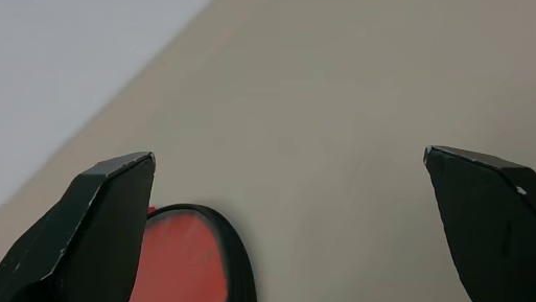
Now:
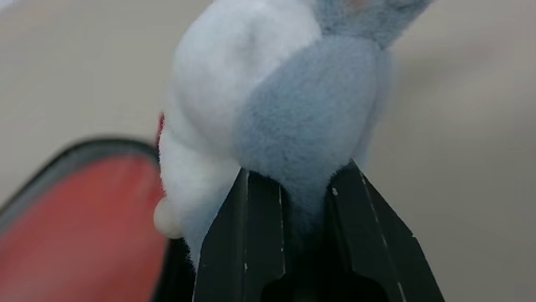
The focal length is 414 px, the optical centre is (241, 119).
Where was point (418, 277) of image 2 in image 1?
on the gripper
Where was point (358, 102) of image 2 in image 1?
moved
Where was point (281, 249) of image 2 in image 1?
on the gripper
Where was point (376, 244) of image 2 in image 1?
on the gripper
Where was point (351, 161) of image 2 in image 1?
on the gripper
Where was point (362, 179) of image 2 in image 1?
on the gripper
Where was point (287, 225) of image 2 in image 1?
on the gripper
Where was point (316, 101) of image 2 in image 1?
out of view
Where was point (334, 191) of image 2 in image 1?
on the gripper
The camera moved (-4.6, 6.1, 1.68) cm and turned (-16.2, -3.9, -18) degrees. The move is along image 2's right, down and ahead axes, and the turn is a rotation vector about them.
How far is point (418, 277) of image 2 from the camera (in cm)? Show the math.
In image 1: it moves with the camera, so can't triangulate
Depth ≈ 6.0 cm
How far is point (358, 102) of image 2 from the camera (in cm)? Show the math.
In image 1: it moved, so can't triangulate
Depth ≈ 7.6 cm
